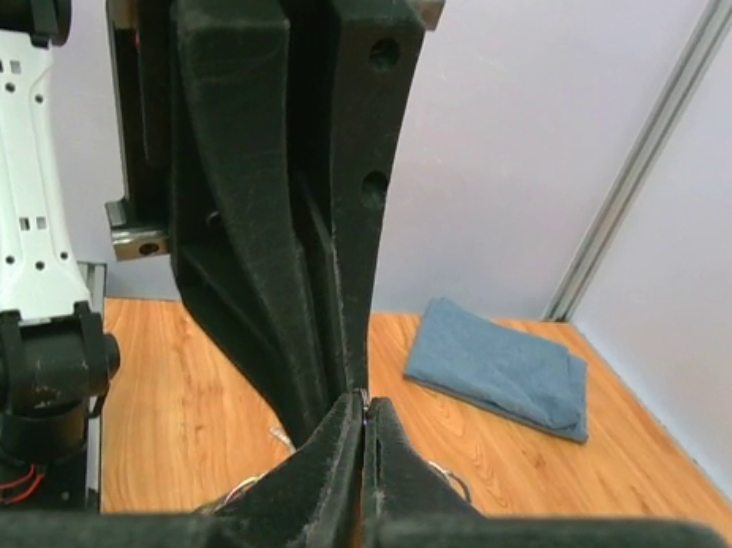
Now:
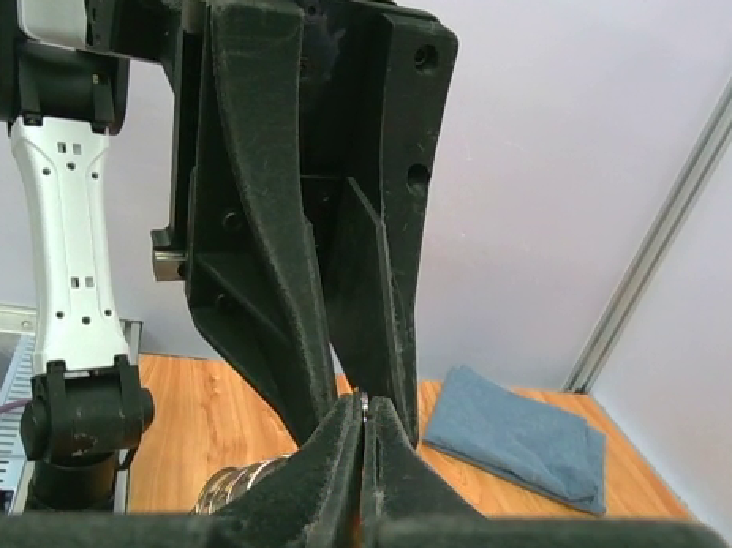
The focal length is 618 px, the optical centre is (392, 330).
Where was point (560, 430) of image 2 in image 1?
[542, 359]
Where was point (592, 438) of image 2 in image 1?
[573, 366]
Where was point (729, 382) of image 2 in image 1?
[710, 306]
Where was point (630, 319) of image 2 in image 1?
[610, 245]
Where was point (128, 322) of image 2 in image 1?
[91, 265]
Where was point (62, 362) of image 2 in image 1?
[16, 312]
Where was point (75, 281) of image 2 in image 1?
[24, 222]
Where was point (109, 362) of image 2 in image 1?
[69, 310]
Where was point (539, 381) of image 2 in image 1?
[520, 310]
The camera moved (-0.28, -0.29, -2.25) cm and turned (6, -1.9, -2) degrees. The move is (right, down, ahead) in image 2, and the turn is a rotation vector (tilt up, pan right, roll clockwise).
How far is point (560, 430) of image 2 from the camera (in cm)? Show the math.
Match in image 1: (542, 359)
Lens distortion: small
Without the rotation = (542, 359) rotated by (-6, 1.9, 2) degrees = (563, 431)
Disparity in x = 563 - 560 = 3 px, too small to triangulate
Estimated depth ≈ 87.1 cm
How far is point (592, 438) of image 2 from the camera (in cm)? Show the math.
Match in image 1: (573, 366)
Lens distortion: small
Without the rotation = (573, 366) rotated by (-6, 1.9, 2) degrees = (595, 439)
Disparity in x = 595 - 592 = 3 px, too small to triangulate
Estimated depth ≈ 87.8 cm
